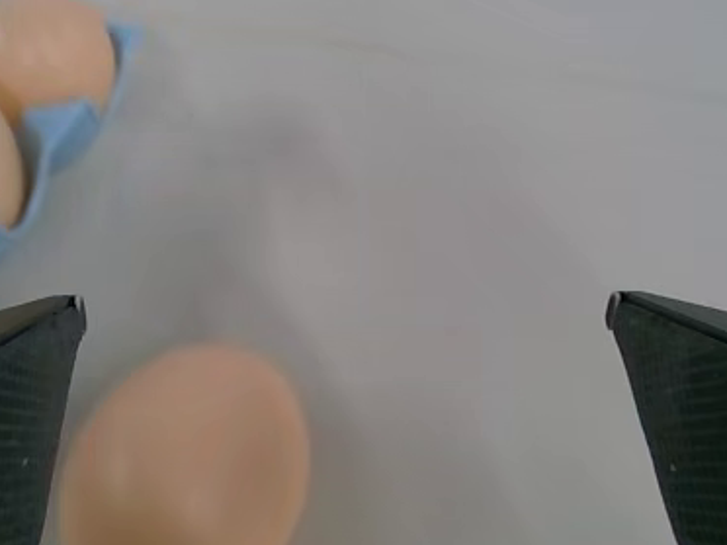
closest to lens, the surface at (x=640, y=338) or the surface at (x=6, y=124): The surface at (x=640, y=338).
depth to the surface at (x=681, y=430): 89 mm.
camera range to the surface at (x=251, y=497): 126 mm.
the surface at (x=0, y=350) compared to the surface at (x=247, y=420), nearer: The surface at (x=0, y=350).
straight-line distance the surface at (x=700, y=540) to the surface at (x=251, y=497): 70 mm.
